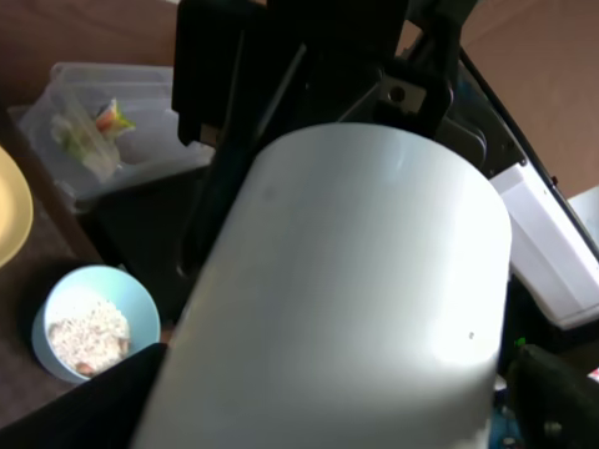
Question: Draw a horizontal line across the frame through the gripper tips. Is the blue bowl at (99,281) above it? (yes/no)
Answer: yes

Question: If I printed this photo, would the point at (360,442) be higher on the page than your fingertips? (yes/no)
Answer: no

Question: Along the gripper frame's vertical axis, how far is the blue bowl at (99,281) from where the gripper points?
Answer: 171 mm down

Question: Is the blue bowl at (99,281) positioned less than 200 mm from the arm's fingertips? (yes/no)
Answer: no

